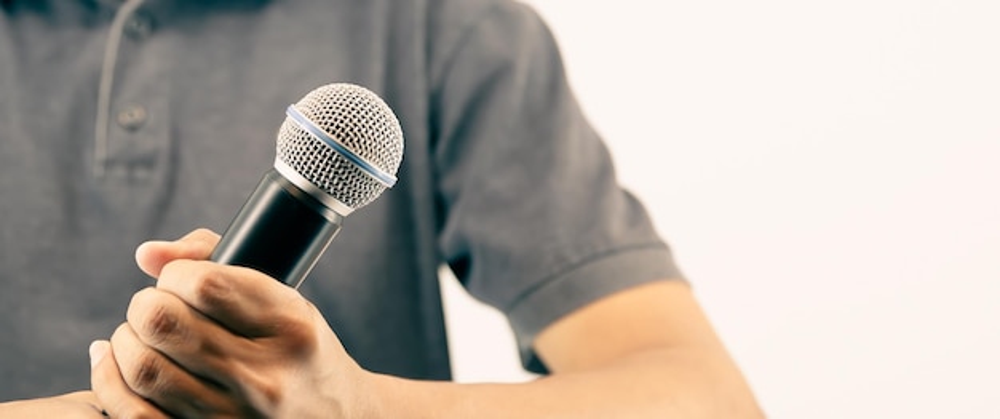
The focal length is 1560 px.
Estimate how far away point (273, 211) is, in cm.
62.9
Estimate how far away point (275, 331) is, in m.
0.64
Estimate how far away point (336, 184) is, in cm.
64.0
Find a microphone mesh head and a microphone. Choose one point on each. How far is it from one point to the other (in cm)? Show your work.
Microphone mesh head: pixel (352, 133), depth ≈ 66.0 cm
Microphone: pixel (315, 181), depth ≈ 63.7 cm
Offset in the image plane ≈ 2.4 cm
Depth offset = 66.0 - 63.7 = 2.3 cm
Distance = √(offset in the image plane² + depth offset²) = √(2.4² + 2.3²) = 3.3 cm
